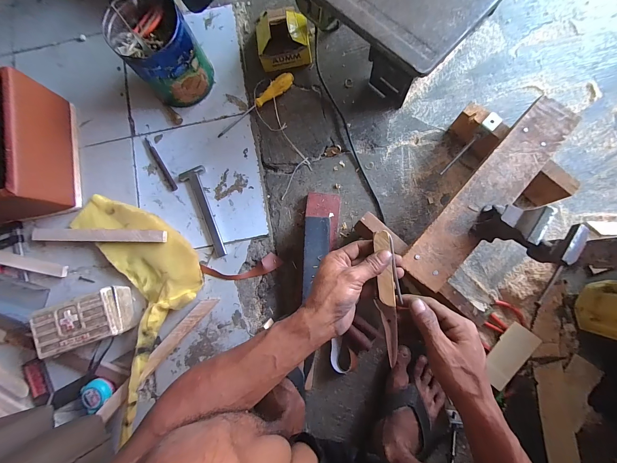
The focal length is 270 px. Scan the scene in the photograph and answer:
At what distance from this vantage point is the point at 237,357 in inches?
12.35

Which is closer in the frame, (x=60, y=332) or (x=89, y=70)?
(x=60, y=332)

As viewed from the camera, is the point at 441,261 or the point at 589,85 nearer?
the point at 441,261

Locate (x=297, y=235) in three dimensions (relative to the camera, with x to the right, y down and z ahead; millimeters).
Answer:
(-25, 9, 591)

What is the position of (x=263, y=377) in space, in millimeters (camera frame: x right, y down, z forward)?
(-52, 171, 311)

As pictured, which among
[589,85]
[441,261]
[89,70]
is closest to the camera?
[441,261]

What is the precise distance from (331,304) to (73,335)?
1.728ft

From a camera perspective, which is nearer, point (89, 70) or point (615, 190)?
point (615, 190)

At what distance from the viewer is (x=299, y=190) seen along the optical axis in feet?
1.976

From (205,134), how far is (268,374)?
21.43 inches

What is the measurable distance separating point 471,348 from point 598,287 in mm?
418

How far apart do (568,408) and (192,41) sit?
39.82 inches

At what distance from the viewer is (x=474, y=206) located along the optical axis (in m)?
0.452

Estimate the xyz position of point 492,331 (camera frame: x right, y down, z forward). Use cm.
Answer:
(36.8, 20.0, 53.2)

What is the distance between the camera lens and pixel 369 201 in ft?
1.918

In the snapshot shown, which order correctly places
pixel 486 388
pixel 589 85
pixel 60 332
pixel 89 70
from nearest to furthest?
pixel 486 388 → pixel 60 332 → pixel 589 85 → pixel 89 70

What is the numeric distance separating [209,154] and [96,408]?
0.574m

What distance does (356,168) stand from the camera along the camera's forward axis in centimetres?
59.4

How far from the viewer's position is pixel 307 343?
0.312 metres

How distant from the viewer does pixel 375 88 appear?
0.603 m

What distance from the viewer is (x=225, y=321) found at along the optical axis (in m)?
0.568

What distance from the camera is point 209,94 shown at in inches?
25.07

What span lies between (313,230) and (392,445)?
0.394m
